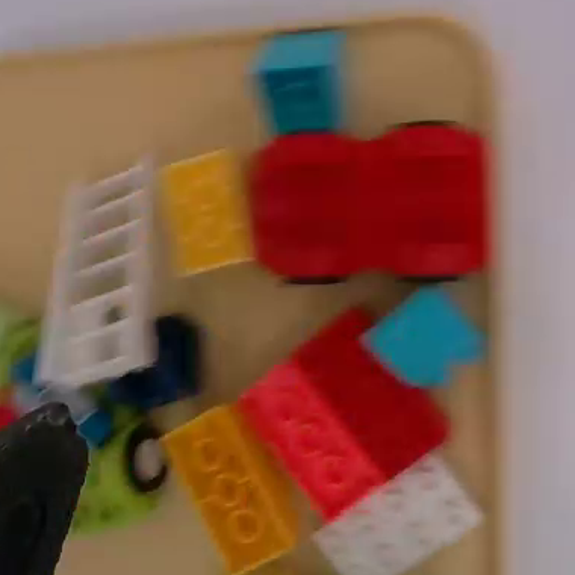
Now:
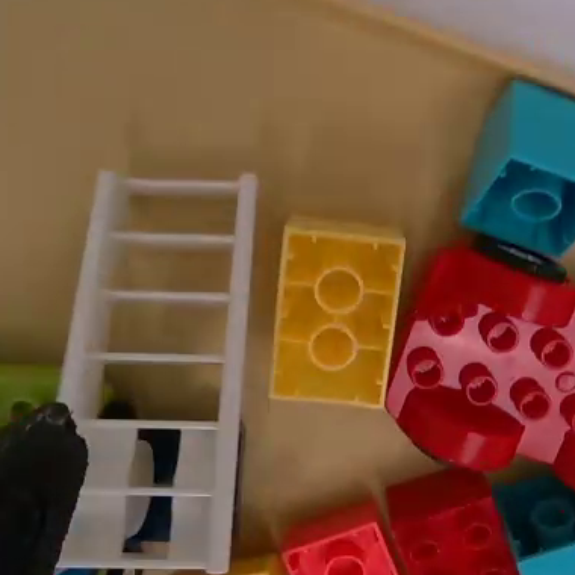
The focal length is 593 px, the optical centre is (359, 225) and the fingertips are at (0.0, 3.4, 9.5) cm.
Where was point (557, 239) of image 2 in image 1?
[329, 115]
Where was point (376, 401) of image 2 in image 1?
[249, 255]
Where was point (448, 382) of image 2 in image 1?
[288, 226]
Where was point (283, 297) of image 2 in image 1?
[171, 213]
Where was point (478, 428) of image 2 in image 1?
[317, 248]
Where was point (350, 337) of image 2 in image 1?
[220, 221]
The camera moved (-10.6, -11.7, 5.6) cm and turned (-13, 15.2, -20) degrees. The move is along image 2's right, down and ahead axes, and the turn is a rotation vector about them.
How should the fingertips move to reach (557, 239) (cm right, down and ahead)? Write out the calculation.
In image 1: (329, 115)
Lens distortion: small
With the camera's turn undone = (329, 115) rotated by (13, -15.2, 20) degrees = (230, -73)
Disparity in x = 230 - 557 = -327 px
Pixels from centre = 230 - 359 = -129 px
Depth = (focal length * move right - pixels from centre * move ahead) / disparity = (593 * (-10.6) - (-129) * 5.6) / (-327) = (-6285.8 - (-722.4)) / (-327) = -5563.4 / (-327) = 17.0 cm
Right of the camera = (x - centre x) * depth / focal length = (557 - 359) * 17.0 / 593 = 5.7 cm
Down from the camera = (y - centre y) * depth / focal length = (239 - 225) * 17.0 / 593 = 0.4 cm
Offset = (right, down, depth) - fingertips = (5.7, 0.4, 17.0) - (0.0, 3.4, 9.5) = (5.7, -3.0, 7.5) cm
Is that point where the fingertips would close? no
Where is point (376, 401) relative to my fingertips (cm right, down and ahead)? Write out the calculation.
In image 1: (249, 255)
Lens distortion: small
With the camera's turn undone = (249, 255) rotated by (13, -15.2, 20) degrees = (92, 44)
Disparity in y = 44 - 401 = -357 px
Pixels from centre = 44 - 225 = -181 px
Depth = (focal length * move down - pixels from centre * move ahead) / disparity = (593 * (-11.7) - (-181) * 5.6) / (-357) = (-6938.1 - (-1013.6)) / (-357) = -5924.5 / (-357) = 16.6 cm
Right of the camera = (x - centre x) * depth / focal length = (376 - 359) * 16.6 / 593 = 0.5 cm
Down from the camera = (y - centre y) * depth / focal length = (401 - 225) * 16.6 / 593 = 4.9 cm
Offset = (right, down, depth) - fingertips = (0.5, 4.9, 16.6) - (0.0, 3.4, 9.5) = (0.5, 1.5, 7.1) cm
Is that point where the fingertips would close? no
